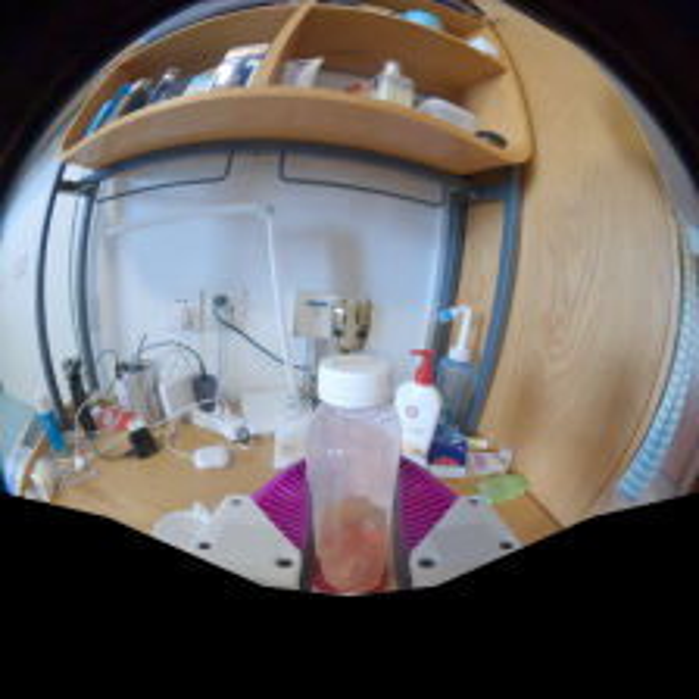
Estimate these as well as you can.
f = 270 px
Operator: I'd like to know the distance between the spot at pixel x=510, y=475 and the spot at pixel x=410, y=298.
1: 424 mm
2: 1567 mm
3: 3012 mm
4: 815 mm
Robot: 1
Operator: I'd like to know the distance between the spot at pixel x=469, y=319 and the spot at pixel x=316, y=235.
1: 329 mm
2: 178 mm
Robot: 1
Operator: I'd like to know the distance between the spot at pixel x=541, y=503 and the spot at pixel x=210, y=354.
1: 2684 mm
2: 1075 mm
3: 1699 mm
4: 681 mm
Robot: 4
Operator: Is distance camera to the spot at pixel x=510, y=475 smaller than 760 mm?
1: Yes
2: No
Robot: 1
